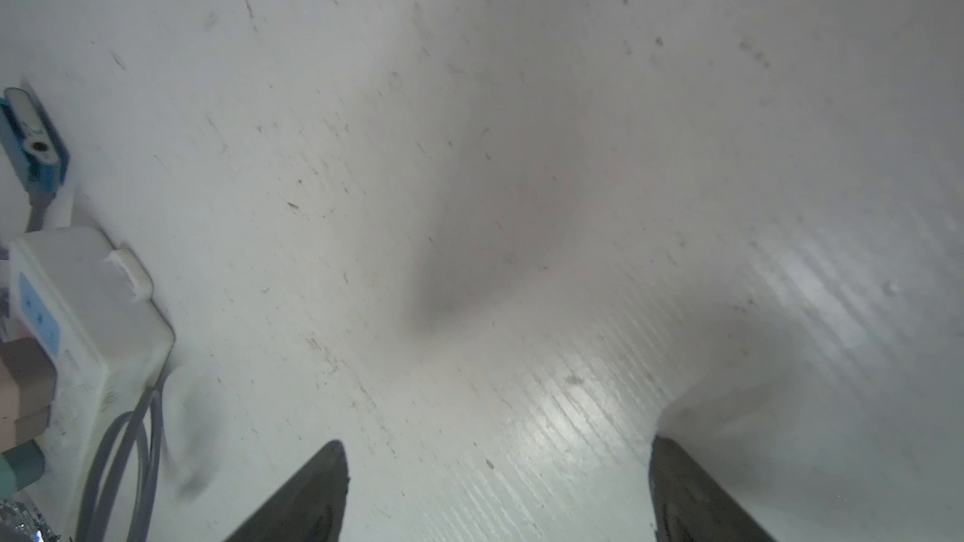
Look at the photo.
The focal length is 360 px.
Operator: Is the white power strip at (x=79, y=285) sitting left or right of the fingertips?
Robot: left
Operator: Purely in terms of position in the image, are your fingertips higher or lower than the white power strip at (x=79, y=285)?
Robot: lower
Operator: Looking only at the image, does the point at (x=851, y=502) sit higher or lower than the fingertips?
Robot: lower
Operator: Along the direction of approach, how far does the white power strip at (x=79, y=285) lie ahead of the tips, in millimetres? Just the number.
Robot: 89
